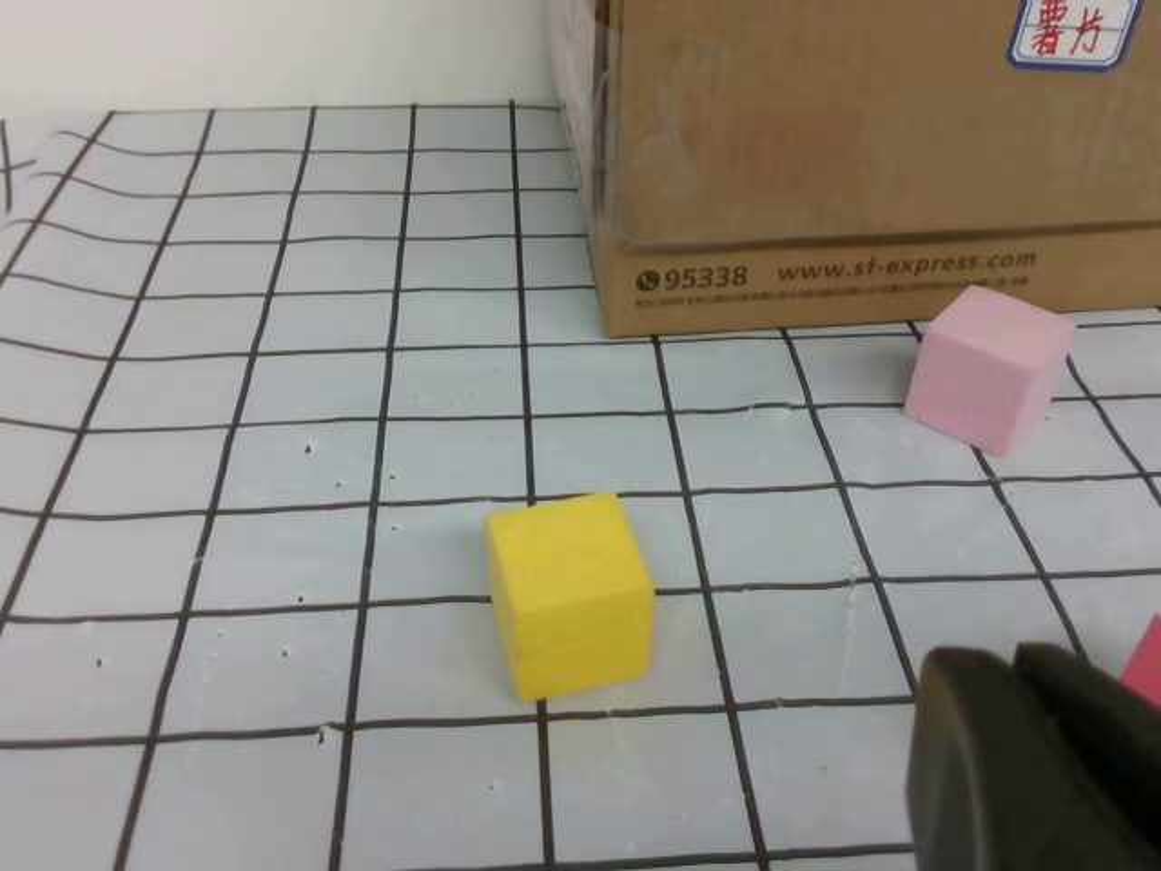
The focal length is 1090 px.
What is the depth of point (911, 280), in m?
0.396
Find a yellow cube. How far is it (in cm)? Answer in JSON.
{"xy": [566, 594], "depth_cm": 25.8}
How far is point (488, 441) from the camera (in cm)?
35.9
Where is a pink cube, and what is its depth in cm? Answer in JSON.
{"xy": [985, 369], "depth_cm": 34.2}
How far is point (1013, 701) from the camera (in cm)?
9.6
